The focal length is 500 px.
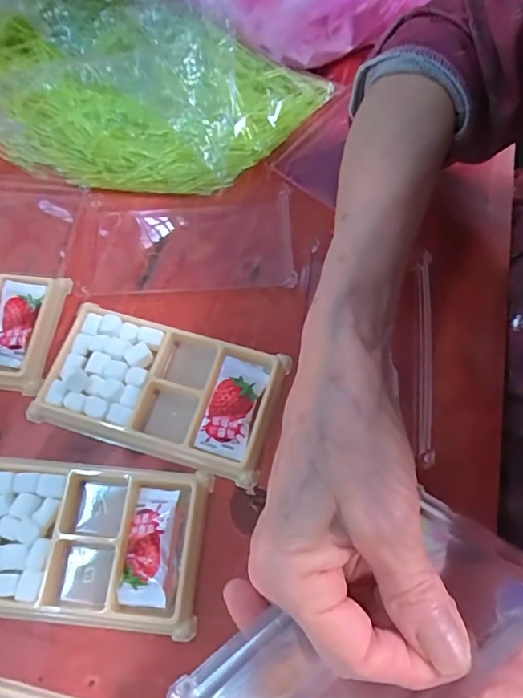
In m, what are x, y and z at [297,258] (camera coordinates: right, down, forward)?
(0.023, -0.059, 0.328)

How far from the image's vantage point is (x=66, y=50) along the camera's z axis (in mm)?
374

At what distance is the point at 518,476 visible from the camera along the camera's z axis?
0.33m

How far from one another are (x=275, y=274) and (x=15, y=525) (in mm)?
206

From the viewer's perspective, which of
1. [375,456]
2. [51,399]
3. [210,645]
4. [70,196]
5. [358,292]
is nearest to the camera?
[375,456]

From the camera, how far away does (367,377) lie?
16.8cm

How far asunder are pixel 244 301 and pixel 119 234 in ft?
0.34

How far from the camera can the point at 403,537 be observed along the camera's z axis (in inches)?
6.28

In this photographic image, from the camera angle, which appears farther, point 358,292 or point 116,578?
point 116,578

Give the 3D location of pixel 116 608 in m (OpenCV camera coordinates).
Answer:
(-0.070, 0.125, 0.239)

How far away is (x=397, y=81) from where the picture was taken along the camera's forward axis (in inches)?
10.07

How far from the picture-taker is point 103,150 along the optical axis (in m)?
0.35

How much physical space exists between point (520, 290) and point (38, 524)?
32.3cm

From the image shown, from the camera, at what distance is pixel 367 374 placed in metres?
0.17

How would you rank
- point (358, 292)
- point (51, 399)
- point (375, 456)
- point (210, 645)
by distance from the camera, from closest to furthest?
point (375, 456) → point (358, 292) → point (210, 645) → point (51, 399)

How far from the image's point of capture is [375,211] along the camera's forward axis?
215 millimetres

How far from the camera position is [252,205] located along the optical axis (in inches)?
13.94

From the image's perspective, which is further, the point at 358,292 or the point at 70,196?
the point at 70,196

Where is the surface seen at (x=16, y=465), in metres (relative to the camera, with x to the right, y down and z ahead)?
(-0.135, 0.064, 0.272)

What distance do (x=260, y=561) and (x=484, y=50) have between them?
0.26 m

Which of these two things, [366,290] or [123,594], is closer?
[366,290]

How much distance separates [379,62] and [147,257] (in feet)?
0.59

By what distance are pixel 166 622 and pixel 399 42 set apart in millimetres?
314
